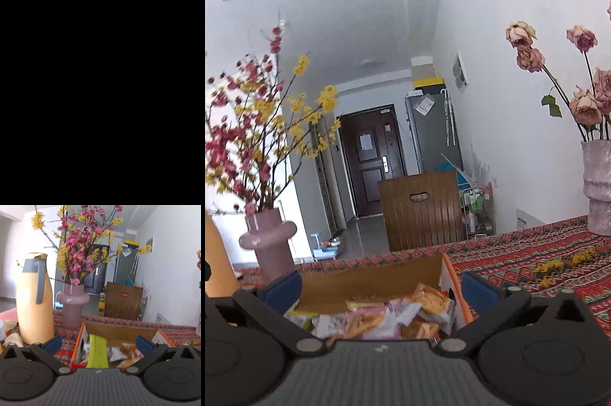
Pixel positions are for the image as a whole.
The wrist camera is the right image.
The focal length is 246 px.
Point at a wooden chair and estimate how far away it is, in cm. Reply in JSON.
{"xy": [422, 208], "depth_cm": 118.3}
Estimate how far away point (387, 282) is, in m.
0.441
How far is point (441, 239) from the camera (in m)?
1.183
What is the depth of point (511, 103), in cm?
115.4
